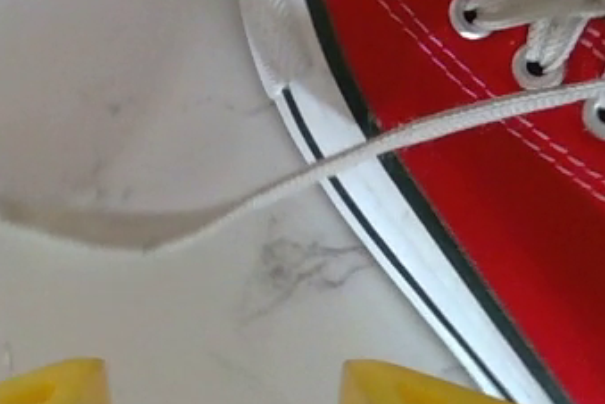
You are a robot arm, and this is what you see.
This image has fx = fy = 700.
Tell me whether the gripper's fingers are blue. No, they're yellow.
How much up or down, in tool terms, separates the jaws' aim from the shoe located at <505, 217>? up 0.3 centimeters
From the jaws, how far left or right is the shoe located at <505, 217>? right 5.2 centimeters
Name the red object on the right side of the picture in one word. Shoe
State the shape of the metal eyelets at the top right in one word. Round
